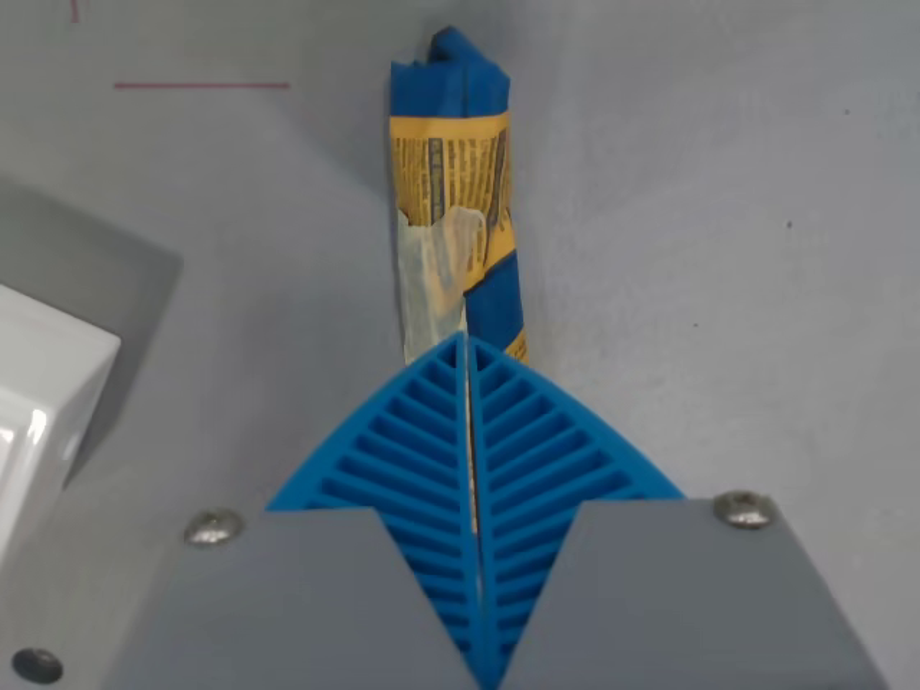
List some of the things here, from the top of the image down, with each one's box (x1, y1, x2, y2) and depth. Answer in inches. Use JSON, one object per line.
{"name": "blue and yellow wrapper", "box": [390, 29, 528, 362], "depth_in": 7.8}
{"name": "white box", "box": [0, 286, 121, 568], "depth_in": 9.3}

